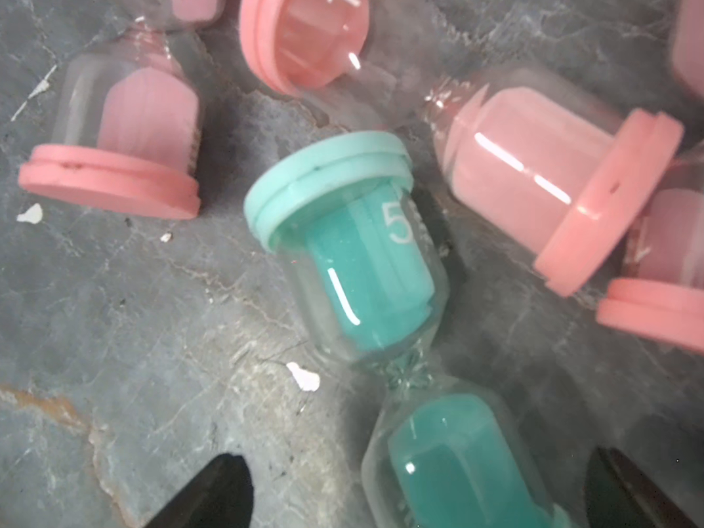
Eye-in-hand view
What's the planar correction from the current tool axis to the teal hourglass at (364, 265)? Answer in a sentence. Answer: The alignment correction needed for the teal hourglass at (364, 265) in the tool frame is 1.3 cm to the left and 3.5 cm up.
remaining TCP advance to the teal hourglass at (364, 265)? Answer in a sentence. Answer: Depth-wise, along the approach, the teal hourglass at (364, 265) lies in front of the fingers by 2.3 cm.
